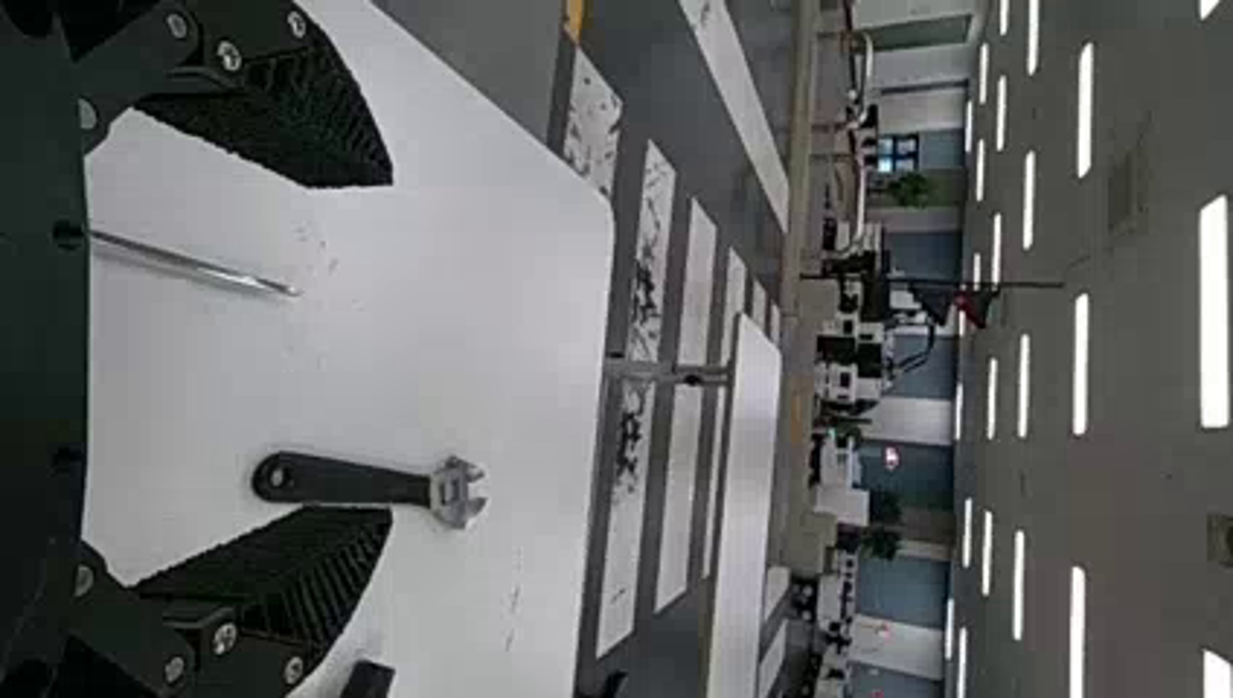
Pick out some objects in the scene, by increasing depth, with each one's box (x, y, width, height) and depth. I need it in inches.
metal rod: [90, 230, 212, 67], 10.2 in
white table: [84, 0, 527, 698], 18.0 in
white table: [704, 314, 78, 384], 56.1 in
metal rod: [605, 358, 125, 29], 63.5 in
metal rod: [779, 0, 41, 346], 248.9 in
white table: [762, 567, 29, 55], 278.2 in
white table: [820, 433, 41, 56], 334.5 in
white table: [817, 550, 41, 81], 382.3 in
white table: [811, 486, 58, 40], 392.4 in
green plant: [887, 172, 46, 34], 441.9 in
green plant: [869, 489, 35, 37], 475.9 in
green plant: [861, 526, 40, 35], 487.2 in

